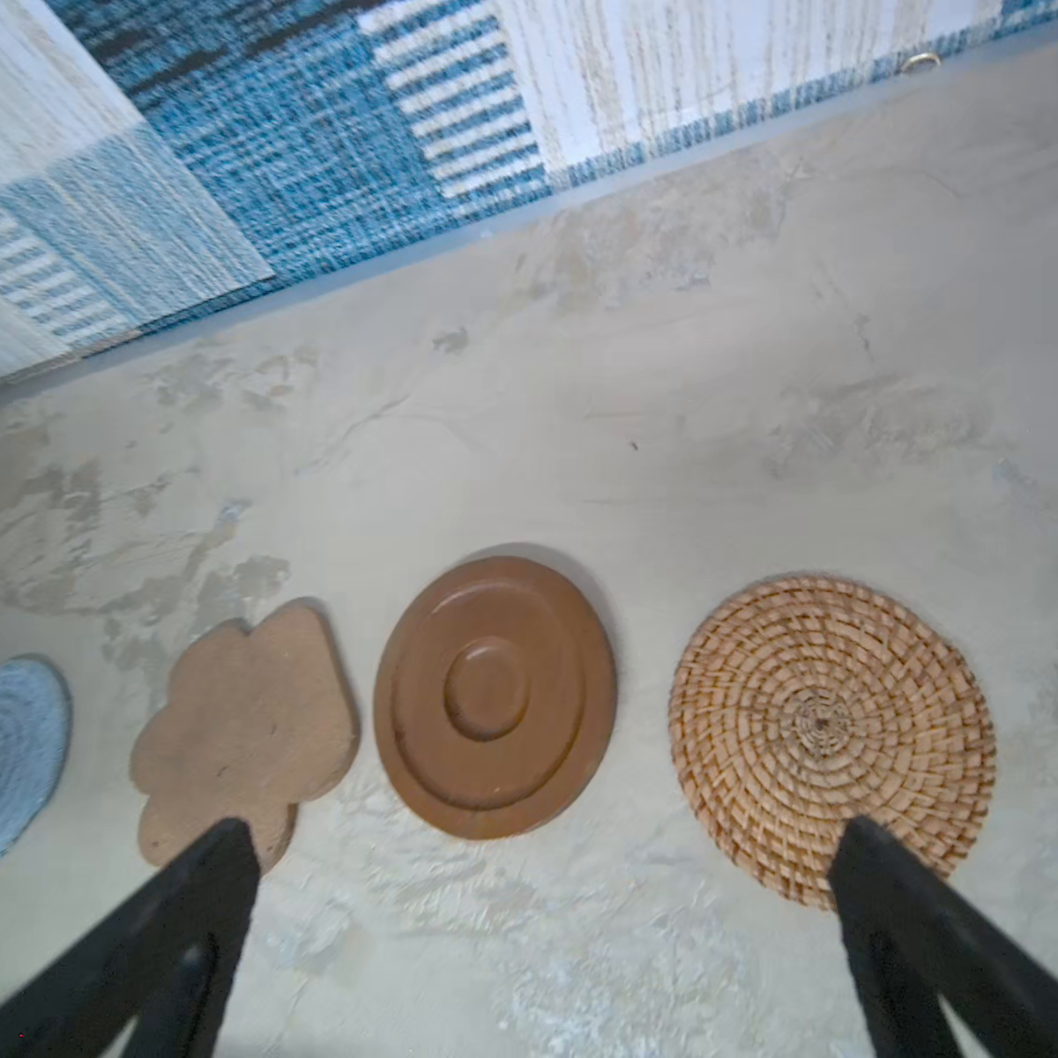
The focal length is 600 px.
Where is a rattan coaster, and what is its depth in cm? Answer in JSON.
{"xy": [828, 718], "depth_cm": 21.7}
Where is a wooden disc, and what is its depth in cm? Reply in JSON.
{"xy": [493, 699], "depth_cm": 25.8}
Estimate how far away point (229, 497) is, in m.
0.357
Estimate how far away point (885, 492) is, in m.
0.243
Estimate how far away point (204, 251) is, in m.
0.419
